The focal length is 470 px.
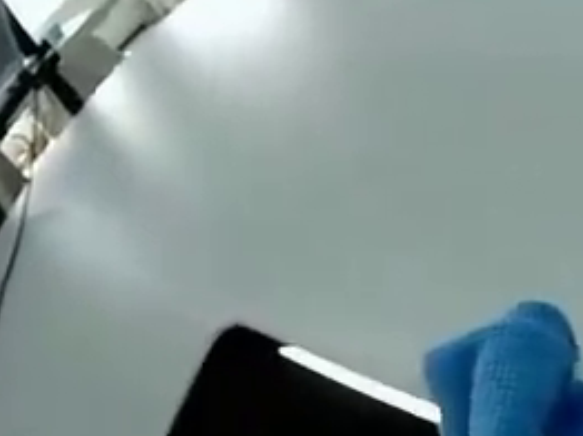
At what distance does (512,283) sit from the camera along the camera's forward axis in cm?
14.9

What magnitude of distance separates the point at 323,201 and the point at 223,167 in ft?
0.31

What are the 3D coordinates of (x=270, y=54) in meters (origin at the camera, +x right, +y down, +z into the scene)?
(-0.025, -0.132, 0.373)

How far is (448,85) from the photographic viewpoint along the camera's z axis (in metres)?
0.23

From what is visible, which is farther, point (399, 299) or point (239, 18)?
point (239, 18)

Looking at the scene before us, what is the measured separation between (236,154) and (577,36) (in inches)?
8.41

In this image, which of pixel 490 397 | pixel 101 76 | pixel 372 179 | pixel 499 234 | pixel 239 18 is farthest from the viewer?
pixel 101 76

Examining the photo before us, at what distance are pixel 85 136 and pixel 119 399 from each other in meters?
0.40

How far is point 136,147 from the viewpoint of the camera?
0.41 metres

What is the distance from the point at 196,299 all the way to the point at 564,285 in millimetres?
173

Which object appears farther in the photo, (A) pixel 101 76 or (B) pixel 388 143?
(A) pixel 101 76

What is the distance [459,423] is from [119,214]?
305 millimetres

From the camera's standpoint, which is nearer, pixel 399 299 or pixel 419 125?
pixel 399 299

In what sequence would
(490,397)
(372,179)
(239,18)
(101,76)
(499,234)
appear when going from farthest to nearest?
1. (101,76)
2. (239,18)
3. (372,179)
4. (499,234)
5. (490,397)

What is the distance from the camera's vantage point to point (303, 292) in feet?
0.65

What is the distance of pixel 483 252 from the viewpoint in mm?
163

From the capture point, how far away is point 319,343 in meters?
0.18

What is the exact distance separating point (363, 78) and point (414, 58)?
33 millimetres

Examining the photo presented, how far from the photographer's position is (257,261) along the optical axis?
0.744ft

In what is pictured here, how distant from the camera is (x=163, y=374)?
221mm

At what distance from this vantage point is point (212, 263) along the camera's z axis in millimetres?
245

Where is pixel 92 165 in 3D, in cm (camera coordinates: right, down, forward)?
(-21.1, -5.5, 45.4)

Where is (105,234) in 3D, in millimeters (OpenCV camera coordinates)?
(-146, 9, 342)
